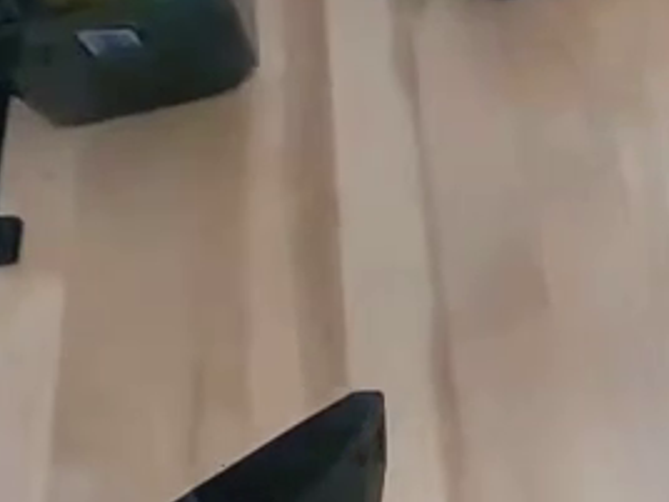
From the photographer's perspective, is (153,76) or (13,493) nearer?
(13,493)

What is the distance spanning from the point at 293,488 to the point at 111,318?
35.7cm

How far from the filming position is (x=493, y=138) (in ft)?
1.326

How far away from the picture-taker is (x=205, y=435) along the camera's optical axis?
0.377 metres

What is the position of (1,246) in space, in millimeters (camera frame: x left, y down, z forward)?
(163, -2, 451)

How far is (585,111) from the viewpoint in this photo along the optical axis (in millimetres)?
397

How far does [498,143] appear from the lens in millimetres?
403

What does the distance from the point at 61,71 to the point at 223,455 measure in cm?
20.7

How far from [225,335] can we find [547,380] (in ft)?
0.499

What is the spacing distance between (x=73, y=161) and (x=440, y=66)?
0.662 feet

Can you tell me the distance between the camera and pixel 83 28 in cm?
41.1

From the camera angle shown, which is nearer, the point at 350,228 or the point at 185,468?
the point at 185,468

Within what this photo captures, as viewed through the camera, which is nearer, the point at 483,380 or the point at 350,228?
the point at 483,380

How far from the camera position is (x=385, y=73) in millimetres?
441

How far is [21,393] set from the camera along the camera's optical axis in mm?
414

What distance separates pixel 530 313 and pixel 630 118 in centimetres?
11.5

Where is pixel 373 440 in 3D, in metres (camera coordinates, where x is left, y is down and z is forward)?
(-0.005, 0.022, 0.096)

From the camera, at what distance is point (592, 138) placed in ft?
1.274

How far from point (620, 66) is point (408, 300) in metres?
0.165

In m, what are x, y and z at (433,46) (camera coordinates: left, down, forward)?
(-0.054, -0.110, 0.441)

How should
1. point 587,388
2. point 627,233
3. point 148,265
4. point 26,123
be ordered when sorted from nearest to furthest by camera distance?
point 587,388, point 627,233, point 148,265, point 26,123

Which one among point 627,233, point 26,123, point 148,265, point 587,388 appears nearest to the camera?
point 587,388

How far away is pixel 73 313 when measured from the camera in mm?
426
